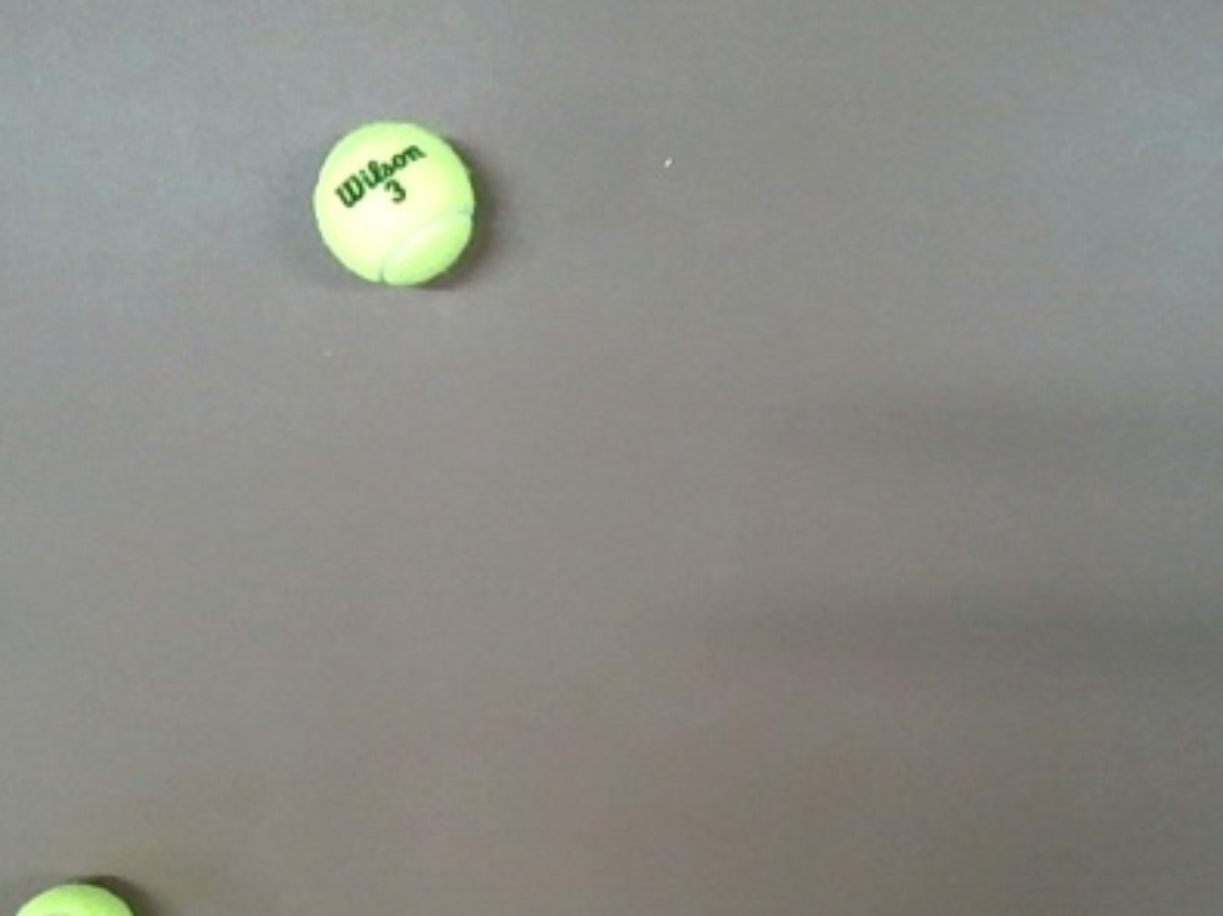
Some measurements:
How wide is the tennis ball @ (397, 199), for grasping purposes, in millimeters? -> Width-wise, the tennis ball @ (397, 199) comes in at 67 mm.
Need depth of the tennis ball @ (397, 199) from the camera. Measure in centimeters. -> Seen from the camera, the tennis ball @ (397, 199) lies at a depth of 49.8 cm.
